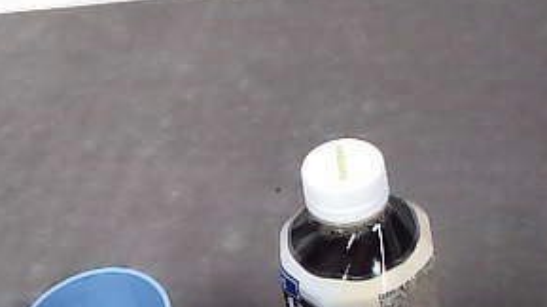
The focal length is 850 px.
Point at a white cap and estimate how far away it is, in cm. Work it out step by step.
Pixel: (345, 190)
Opposite edges: (337, 139), (351, 223)
Span in pixels = √((351 - 337)² + (223 - 139)²) = 85 px
Physical span ≈ 3.3 cm
Depth = focal length × physical span / span in pixels = 850 × 3.3 / 85 = 33.0 cm
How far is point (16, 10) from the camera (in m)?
0.91
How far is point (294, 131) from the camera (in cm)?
65.7
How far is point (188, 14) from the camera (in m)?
0.82
